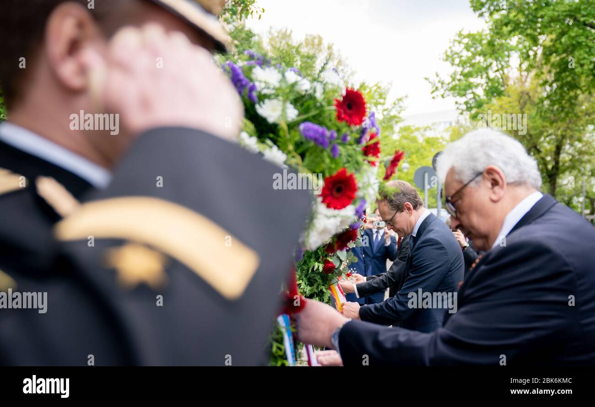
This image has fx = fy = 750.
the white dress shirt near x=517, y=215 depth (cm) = 164.5
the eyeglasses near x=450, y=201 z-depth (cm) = 176.1
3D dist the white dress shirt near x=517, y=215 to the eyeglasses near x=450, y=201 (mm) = 172
